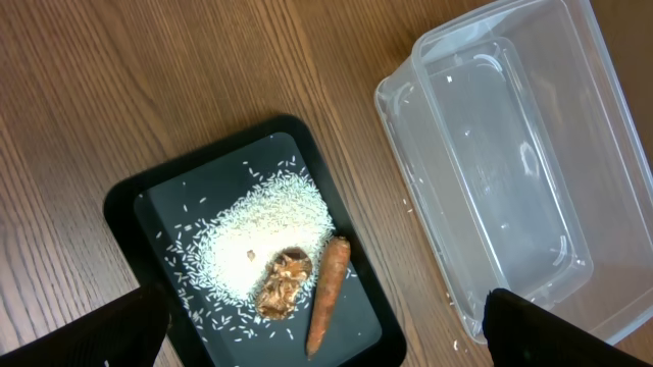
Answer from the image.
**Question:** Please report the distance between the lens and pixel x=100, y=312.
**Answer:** 7.3 cm

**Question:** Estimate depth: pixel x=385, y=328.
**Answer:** 35.6 cm

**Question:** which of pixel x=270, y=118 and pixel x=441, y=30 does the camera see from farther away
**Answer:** Pixel x=270, y=118

